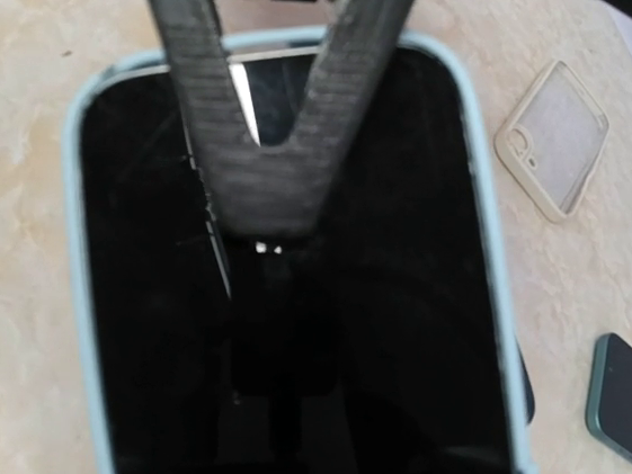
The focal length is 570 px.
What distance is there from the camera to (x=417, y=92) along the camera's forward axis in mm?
101

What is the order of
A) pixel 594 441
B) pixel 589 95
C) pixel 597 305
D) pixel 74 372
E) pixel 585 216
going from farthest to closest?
pixel 589 95 → pixel 585 216 → pixel 597 305 → pixel 594 441 → pixel 74 372

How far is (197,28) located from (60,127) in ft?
0.548

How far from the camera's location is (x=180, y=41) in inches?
3.49

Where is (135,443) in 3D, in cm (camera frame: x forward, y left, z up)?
(9.4, 3.1, -3.6)

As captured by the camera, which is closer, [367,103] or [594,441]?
[367,103]

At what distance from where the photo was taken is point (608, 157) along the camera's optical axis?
44.5 cm

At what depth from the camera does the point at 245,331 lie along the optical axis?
0.319 feet

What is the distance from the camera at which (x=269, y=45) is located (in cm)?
10.0

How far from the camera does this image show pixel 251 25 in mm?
302

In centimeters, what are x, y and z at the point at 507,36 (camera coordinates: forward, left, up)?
(43.1, -15.3, 15.9)

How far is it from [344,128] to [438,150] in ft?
0.062

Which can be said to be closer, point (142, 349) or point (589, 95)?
point (142, 349)

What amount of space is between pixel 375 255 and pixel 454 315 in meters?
0.017

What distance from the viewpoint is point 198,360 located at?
9.6cm

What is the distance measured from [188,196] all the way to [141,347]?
2.7 cm

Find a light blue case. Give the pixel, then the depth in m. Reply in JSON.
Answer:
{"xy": [491, 248], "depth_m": 0.098}

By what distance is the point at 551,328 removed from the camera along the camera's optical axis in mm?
333

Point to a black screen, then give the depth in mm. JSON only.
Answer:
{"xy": [291, 304], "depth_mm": 98}
